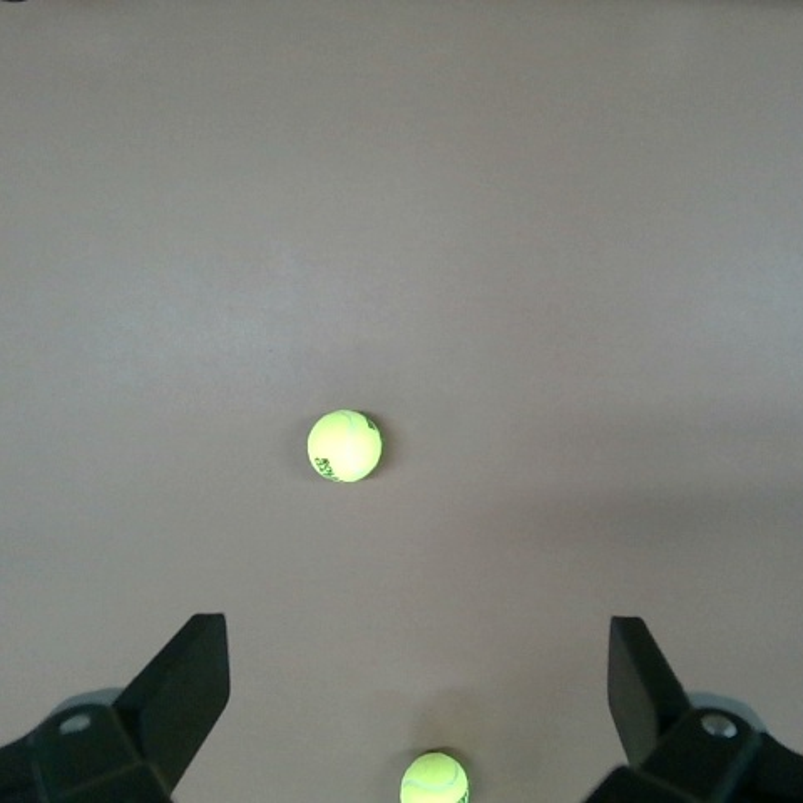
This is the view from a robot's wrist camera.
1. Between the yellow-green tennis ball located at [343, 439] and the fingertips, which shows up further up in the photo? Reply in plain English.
In the photo, the yellow-green tennis ball located at [343, 439] appears further up.
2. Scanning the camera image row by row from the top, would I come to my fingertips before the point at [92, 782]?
Yes.
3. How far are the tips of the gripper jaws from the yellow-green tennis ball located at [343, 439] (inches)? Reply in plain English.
The yellow-green tennis ball located at [343, 439] is 17.3 inches away.
